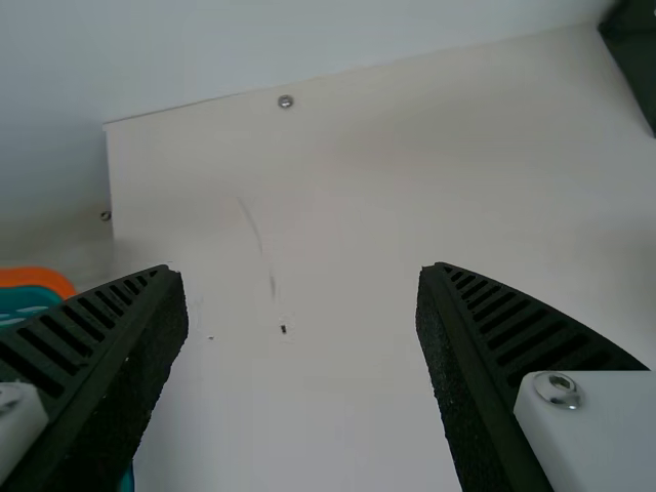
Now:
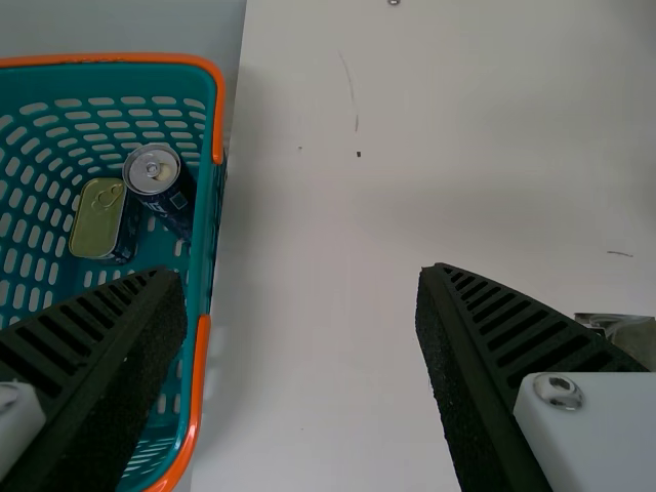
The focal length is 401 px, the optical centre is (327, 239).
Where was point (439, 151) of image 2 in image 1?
[379, 298]
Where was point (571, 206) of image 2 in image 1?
hidden
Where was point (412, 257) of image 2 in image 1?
[375, 455]
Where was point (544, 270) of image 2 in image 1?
hidden
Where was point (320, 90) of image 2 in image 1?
[220, 250]
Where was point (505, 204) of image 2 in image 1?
hidden
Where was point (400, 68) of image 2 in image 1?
[310, 193]
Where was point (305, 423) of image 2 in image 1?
out of view
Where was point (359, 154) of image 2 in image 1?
[284, 329]
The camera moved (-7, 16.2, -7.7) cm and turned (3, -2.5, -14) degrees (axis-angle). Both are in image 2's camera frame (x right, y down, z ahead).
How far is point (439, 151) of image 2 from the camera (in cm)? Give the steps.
Match in image 1: (379, 298)
Lens distortion: small
Without the rotation = (379, 298) rotated by (-3, 2.5, 14) degrees = (379, 333)
Disparity in y = 333 - 151 = 182 px
Pixels from centre = 333 - 239 = 94 px
Depth = (focal length * move down - pixels from centre * move ahead) / disparity = (401 * 16.2 - 94 * (-7.7)) / 182 = (6496.2 - (-723.8)) / 182 = 7220 / 182 = 39.7 cm
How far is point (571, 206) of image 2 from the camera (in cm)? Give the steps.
Match in image 1: hidden, so can't triangulate
Depth by eye ≈ 37.6 cm
